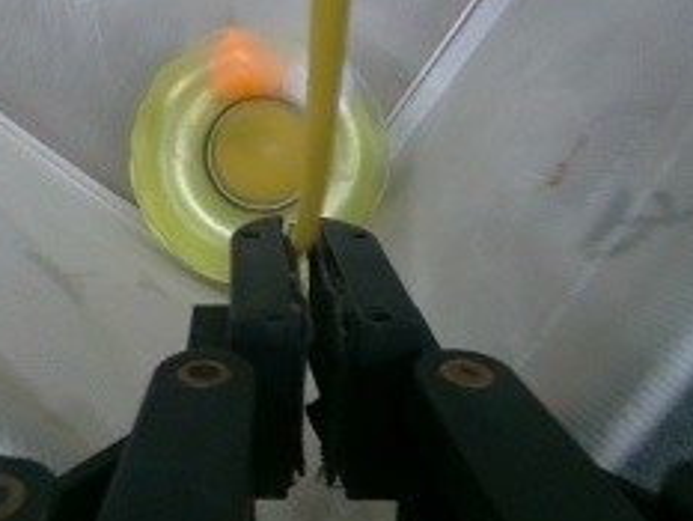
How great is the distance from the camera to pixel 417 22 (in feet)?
0.854

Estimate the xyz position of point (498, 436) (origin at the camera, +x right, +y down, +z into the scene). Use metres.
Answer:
(0.014, 0.017, 0.067)

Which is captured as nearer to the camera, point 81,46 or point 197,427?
point 197,427

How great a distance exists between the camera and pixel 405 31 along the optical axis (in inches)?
10.24

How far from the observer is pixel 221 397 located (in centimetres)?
7.0

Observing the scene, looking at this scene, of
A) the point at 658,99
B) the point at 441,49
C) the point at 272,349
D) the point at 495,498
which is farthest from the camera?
the point at 441,49

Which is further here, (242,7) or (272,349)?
(242,7)

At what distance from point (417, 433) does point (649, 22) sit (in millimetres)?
114

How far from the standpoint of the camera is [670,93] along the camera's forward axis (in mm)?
120

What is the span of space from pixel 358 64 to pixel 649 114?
0.155 metres

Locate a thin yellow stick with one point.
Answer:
[331,40]

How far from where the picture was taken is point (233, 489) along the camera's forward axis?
0.057 metres

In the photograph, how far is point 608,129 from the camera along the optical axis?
5.20 inches

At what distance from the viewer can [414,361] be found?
0.259ft

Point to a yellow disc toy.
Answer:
[260, 156]

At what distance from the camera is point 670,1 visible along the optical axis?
14.3cm

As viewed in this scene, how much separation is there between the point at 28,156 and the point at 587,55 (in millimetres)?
201

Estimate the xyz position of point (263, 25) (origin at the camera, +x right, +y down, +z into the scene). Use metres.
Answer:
(-0.033, -0.093, 0.251)
